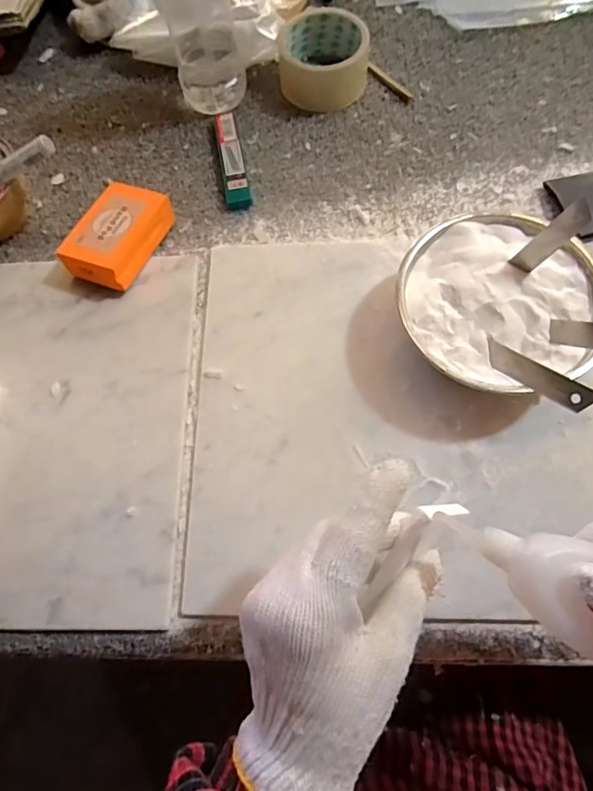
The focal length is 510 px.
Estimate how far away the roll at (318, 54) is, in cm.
51.0
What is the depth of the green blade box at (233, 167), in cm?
49.3
